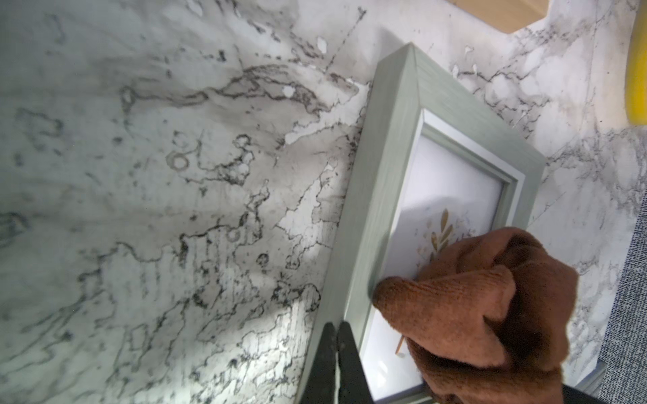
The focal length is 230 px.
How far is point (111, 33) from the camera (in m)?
0.06
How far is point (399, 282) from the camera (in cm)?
9.9
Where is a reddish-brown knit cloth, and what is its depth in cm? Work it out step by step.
Location: (482, 314)
Edges: (383, 315), (570, 315)
Size in the image = 570 − 383 = 187 px
Real size ≈ 8.2 cm
Distance = focal length × real size ÷ size in the image = 230 × 8.2 ÷ 187 = 10.1 cm
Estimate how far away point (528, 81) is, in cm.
14.5
